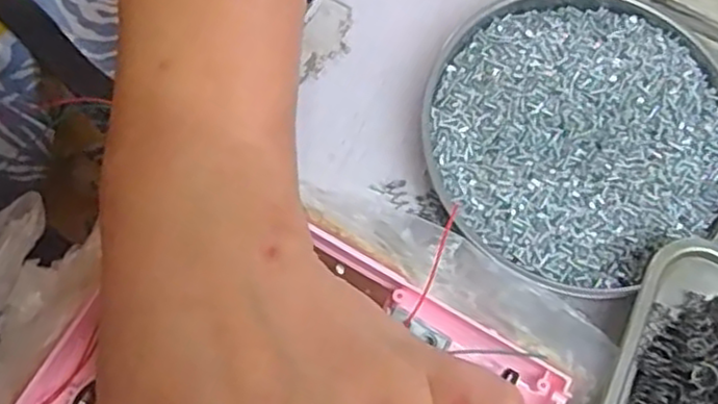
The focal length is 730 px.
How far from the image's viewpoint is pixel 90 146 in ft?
1.353

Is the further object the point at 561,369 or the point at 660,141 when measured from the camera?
the point at 660,141

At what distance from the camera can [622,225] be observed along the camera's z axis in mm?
299

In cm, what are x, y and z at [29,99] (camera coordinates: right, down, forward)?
(-17.1, -5.3, 38.1)

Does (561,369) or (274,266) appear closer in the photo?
(274,266)

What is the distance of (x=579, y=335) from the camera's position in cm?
27.3

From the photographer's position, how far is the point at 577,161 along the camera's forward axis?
0.310m

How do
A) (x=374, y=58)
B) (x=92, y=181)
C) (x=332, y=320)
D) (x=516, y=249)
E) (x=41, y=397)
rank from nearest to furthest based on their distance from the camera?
1. (x=332, y=320)
2. (x=41, y=397)
3. (x=516, y=249)
4. (x=374, y=58)
5. (x=92, y=181)

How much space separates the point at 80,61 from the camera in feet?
1.230

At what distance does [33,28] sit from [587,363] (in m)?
0.299

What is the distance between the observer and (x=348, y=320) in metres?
0.205

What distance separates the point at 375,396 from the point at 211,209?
6.6 cm

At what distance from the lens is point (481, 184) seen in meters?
0.305

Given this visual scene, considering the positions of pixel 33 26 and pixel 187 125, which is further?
pixel 33 26

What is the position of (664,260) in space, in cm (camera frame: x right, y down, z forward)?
(11.5, 2.2, 27.5)

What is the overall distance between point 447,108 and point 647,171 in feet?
0.285

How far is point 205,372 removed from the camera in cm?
18.7

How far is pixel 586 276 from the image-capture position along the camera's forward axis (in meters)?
0.293

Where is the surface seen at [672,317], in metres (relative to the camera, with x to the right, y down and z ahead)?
(0.115, 0.042, 0.270)

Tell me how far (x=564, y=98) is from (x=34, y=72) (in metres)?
0.270

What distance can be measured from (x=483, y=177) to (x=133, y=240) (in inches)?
6.17

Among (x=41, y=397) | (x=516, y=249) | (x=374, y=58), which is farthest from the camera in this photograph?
(x=374, y=58)

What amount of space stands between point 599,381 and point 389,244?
91 mm
